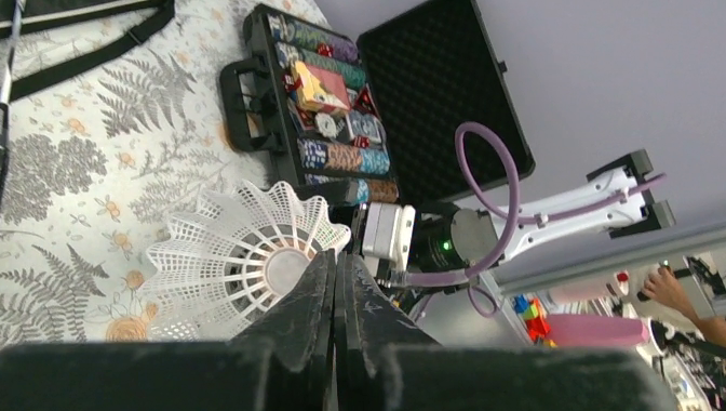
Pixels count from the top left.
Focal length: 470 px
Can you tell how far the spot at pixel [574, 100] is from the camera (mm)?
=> 775 mm.
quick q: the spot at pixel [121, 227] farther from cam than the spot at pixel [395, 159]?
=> No.
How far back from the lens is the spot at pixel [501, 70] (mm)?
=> 726 mm.
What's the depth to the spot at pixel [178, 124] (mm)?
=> 566 mm.
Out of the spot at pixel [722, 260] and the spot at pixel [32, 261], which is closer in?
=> The spot at pixel [32, 261].
